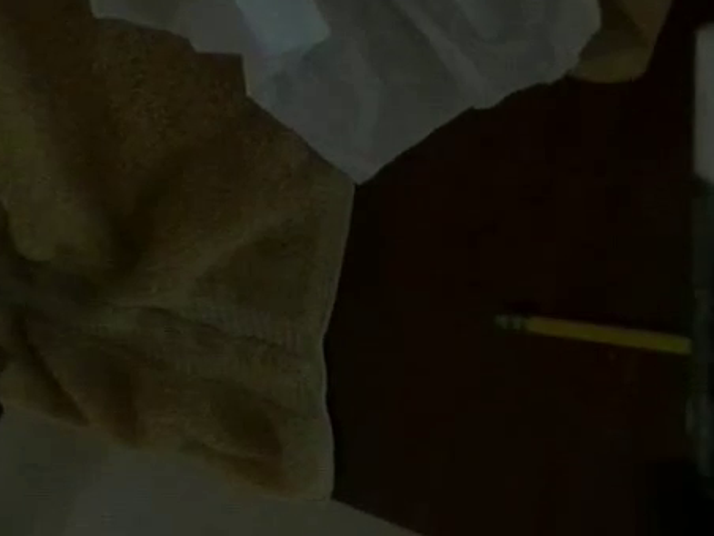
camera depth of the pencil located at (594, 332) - 45.1 centimetres
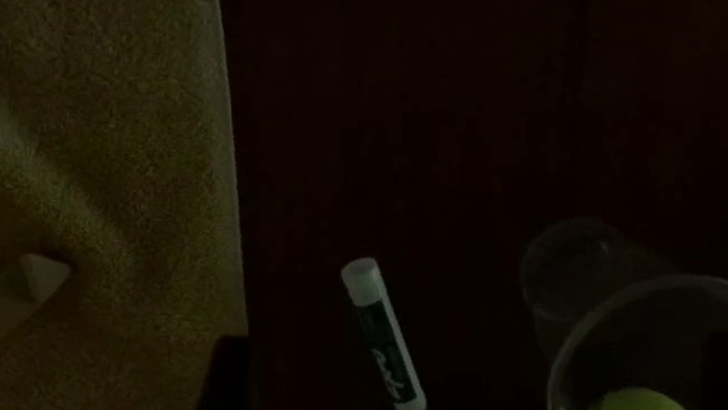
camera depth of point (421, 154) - 39.5 centimetres
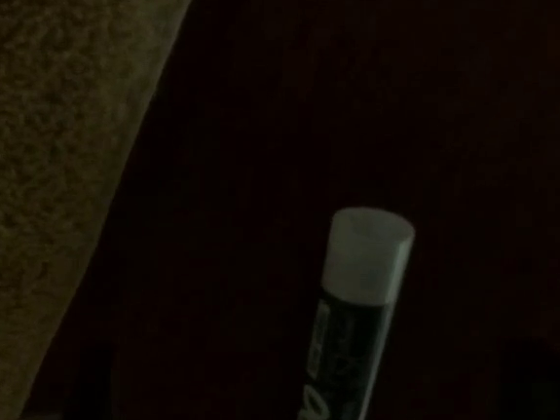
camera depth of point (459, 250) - 18.2 centimetres
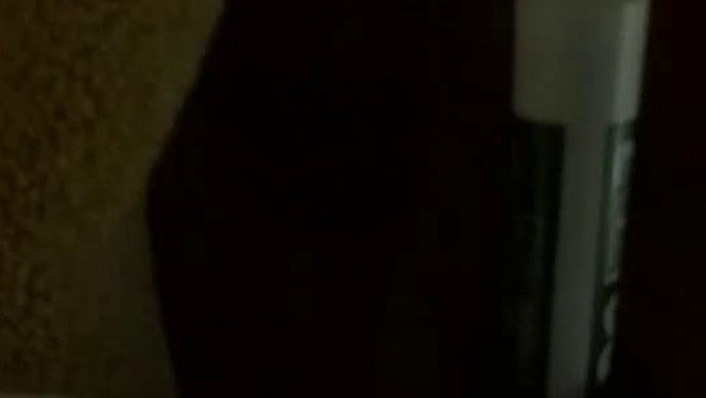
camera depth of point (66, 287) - 15.9 centimetres
